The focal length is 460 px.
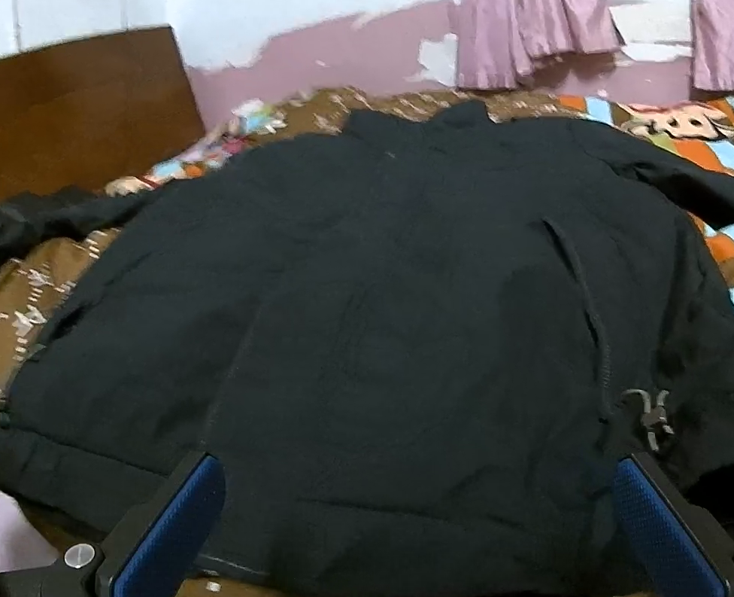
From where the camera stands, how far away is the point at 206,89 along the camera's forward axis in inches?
61.27

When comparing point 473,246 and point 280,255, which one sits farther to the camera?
point 280,255

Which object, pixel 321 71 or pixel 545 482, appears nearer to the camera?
pixel 545 482

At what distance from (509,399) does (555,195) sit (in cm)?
19.7

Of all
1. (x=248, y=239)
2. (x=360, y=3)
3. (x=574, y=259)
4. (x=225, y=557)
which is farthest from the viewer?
(x=360, y=3)

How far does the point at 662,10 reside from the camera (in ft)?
3.26

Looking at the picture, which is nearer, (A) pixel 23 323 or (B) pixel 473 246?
(B) pixel 473 246

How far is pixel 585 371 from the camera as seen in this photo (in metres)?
0.20

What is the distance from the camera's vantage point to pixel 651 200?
0.30 meters

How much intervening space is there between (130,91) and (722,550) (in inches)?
62.66

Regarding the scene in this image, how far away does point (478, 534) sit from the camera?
15.5cm

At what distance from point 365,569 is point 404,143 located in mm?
550

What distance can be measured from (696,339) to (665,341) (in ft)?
0.07

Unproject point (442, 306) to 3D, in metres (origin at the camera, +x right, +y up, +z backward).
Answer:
(0.039, -0.004, -0.236)

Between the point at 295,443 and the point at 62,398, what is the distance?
0.471 ft

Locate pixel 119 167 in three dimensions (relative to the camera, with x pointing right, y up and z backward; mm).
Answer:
(-745, 393, -1204)

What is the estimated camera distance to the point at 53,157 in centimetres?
96.8

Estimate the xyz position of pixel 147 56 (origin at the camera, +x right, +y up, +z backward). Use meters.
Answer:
(-0.759, 0.813, -1.276)

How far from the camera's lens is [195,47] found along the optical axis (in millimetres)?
1471

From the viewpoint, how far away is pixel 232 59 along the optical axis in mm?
1477

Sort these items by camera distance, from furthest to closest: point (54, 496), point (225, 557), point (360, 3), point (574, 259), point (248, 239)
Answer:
point (360, 3)
point (248, 239)
point (574, 259)
point (54, 496)
point (225, 557)

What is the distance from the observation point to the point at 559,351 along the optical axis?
0.688 feet

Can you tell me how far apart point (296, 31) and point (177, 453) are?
154.3 cm
